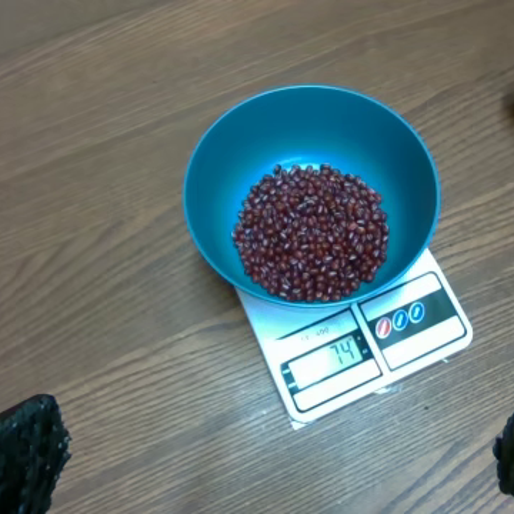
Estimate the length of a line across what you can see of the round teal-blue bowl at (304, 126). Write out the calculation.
Real size ≈ 16.7 cm
Edges: (183, 195), (440, 195)
Size in the image = 440 - 183 = 257 px
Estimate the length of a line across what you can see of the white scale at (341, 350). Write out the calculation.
Real size ≈ 15.0 cm
Edges: (266, 360), (447, 284)
Size in the image = √((447 - 266)² + (360 - 284)²) = 196 px
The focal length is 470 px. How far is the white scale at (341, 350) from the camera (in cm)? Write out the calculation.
Distance = focal length · real size / size in the image = 470 · 15.0 / 196 = 36.0 cm
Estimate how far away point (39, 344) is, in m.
0.367
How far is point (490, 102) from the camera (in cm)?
45.8
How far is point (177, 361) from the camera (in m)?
0.360
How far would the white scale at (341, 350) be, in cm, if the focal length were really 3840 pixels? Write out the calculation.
Distance = focal length · real size / size in the image = 3840 · 15.0 / 196 = 293.9 cm
